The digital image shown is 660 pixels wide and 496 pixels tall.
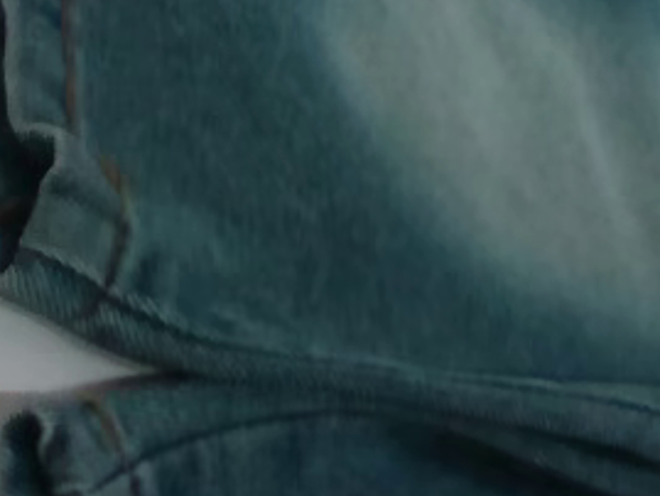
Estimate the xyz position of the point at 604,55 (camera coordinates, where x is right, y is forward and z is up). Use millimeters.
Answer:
(67, 371, 47)

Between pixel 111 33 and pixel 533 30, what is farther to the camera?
pixel 533 30

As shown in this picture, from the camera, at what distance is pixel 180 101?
254 millimetres

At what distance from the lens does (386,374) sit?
246 mm

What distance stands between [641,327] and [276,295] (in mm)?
112

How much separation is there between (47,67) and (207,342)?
51mm

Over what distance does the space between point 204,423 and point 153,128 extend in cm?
5.0

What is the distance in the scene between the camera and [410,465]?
266 mm

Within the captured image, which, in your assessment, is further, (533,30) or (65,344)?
(533,30)

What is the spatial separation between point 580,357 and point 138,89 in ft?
0.382

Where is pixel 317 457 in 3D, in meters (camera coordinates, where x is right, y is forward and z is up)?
(-0.002, 0.249, -0.034)

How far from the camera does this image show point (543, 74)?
1.139 ft

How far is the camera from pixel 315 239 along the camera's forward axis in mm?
267

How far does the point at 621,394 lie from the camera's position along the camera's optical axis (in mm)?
273

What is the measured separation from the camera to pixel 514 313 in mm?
303

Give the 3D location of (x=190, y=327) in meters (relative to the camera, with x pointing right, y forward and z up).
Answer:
(-0.022, 0.234, -0.013)

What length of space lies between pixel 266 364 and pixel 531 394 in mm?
49

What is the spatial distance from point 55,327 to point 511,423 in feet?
0.266

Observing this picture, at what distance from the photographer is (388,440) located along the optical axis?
0.862ft

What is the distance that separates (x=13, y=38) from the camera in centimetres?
23.3
